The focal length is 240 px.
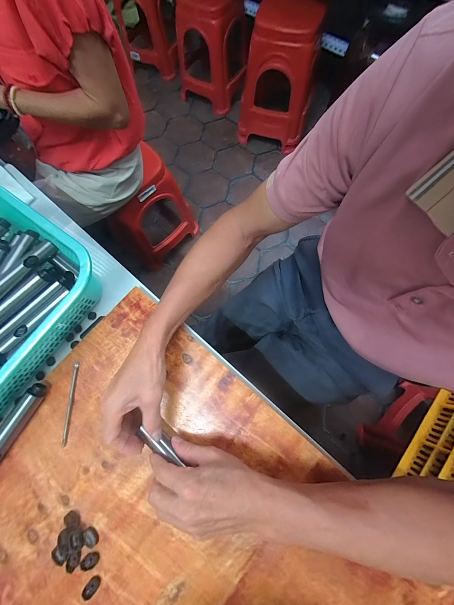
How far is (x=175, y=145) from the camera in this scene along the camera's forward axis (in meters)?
1.353

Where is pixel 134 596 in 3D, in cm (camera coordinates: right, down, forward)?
(-11.6, 36.7, 31.4)

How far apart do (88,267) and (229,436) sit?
1.042ft

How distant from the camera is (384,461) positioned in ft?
2.895

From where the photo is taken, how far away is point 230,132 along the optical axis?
1298 millimetres

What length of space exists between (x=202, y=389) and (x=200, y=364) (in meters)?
0.037

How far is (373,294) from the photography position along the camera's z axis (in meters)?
0.331

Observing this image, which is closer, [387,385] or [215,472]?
[215,472]

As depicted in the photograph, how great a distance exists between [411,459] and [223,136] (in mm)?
1557

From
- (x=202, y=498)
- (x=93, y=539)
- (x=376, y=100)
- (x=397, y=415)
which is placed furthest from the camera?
(x=397, y=415)

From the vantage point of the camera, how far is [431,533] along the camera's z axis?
24.4 centimetres

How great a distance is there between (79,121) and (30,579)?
74.8cm

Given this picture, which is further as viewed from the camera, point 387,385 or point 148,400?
point 387,385

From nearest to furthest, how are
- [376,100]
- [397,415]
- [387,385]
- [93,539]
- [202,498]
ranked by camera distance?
[376,100] < [202,498] < [93,539] < [387,385] < [397,415]

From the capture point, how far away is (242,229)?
361 millimetres

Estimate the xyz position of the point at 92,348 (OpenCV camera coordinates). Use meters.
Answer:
(-0.222, 0.073, 0.392)

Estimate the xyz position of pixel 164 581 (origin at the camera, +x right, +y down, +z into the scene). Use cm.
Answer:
(-7.9, 35.0, 31.5)

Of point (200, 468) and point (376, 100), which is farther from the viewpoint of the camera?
point (200, 468)

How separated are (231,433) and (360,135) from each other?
0.393m

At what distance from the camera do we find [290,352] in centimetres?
52.7

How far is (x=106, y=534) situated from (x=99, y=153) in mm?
727

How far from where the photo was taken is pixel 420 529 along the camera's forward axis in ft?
0.812

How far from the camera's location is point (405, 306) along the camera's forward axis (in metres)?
0.285
